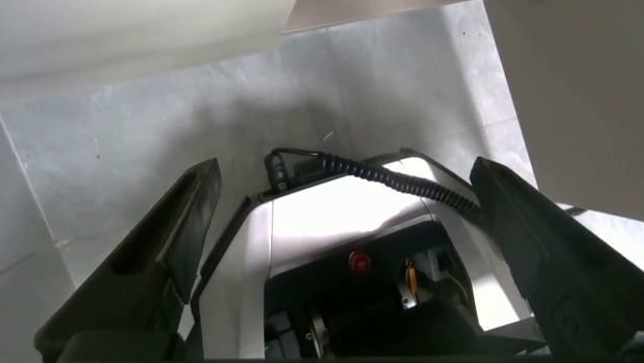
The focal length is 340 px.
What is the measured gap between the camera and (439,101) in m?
0.664

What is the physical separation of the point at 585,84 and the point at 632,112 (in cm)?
6.7

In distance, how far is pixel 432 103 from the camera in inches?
26.03

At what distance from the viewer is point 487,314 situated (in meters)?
0.462

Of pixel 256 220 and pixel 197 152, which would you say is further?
pixel 197 152

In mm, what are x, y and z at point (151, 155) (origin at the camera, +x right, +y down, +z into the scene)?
(-290, -45, 568)

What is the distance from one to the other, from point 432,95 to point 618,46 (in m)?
0.297

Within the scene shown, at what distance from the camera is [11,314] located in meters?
0.454

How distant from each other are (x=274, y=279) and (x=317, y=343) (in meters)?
0.122

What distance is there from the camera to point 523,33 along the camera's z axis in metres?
0.502

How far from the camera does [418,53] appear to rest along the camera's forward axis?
2.055 ft

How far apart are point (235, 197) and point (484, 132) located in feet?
1.757

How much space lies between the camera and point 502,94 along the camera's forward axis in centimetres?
69.2

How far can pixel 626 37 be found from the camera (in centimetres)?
38.0

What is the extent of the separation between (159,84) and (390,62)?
0.403 metres

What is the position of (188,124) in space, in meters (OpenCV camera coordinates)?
(-0.228, -0.097, 0.568)

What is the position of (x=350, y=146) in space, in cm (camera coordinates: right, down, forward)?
(5.5, -6.6, 64.8)

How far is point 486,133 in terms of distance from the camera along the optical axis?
71.4 centimetres

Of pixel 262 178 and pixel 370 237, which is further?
pixel 262 178

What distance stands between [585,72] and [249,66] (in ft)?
1.619

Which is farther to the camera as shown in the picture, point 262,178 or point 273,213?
point 262,178
